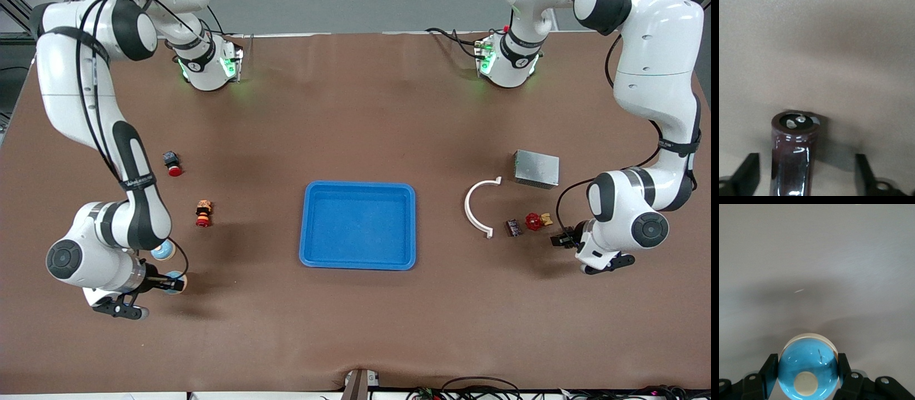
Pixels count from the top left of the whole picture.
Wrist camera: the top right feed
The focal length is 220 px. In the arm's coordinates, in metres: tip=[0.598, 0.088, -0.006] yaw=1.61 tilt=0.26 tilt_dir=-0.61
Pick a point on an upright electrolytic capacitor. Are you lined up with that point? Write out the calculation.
Upright electrolytic capacitor: at (793, 161)
Spot straight below the gripper: (806, 170)
Offset right in the picture: about -0.001 m
Offset up in the picture: about 0.026 m
Picture right, in the arm's axes = (cos(yaw), sin(yaw)) = (cos(1.61), sin(1.61)) = (-0.039, 0.999)
Picture up, in the arm's axes = (-sin(yaw), cos(yaw)) = (-0.999, -0.039)
Move = offset right * picture right + offset up * picture up = -0.001 * (-0.039, 0.999) + 0.026 * (-0.999, -0.039) = (-0.026, -0.002) m
New position = tip + move = (0.598, 0.088) + (-0.026, -0.002) = (0.572, 0.086) m
Length of the move = sqrt((-0.026)^2 + (-0.002)^2) = 0.026 m
Lined up (within 0.02 m)? 0.026 >= 0.02, so no
